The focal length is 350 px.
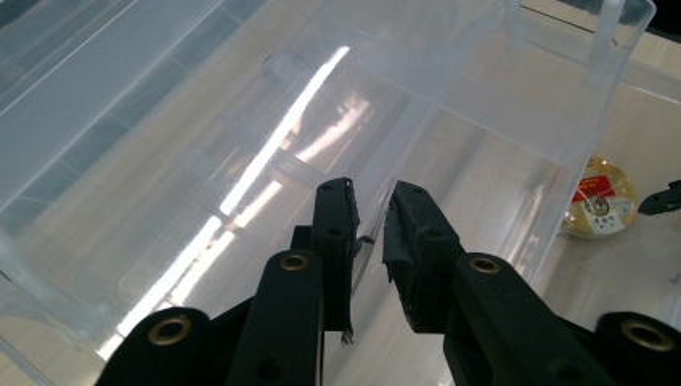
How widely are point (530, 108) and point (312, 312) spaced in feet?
1.188

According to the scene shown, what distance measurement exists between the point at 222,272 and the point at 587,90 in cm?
38.8

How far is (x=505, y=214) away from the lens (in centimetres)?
30.5

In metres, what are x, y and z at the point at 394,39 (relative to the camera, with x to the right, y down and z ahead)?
(0.055, -0.159, 0.360)

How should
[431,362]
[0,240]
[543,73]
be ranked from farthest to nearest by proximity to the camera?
[543,73], [0,240], [431,362]

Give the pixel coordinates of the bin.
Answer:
(241, 121)

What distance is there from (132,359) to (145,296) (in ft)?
0.819

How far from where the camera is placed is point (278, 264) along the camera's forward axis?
72mm

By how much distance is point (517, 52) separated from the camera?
37.5 centimetres

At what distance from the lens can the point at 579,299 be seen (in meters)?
0.275

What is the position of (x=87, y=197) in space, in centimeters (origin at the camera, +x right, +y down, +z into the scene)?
(-22.1, 0.3, 30.2)

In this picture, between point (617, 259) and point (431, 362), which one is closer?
point (431, 362)

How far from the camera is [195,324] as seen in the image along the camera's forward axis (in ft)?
0.194

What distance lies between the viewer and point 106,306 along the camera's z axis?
0.858 ft

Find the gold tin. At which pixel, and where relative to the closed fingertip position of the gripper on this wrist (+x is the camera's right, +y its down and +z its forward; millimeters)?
[599,197], offset (197, -4, 162)

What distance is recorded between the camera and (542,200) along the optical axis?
309mm

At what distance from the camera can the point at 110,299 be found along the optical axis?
264mm

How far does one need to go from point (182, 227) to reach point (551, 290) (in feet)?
1.003

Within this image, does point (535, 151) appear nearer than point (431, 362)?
No
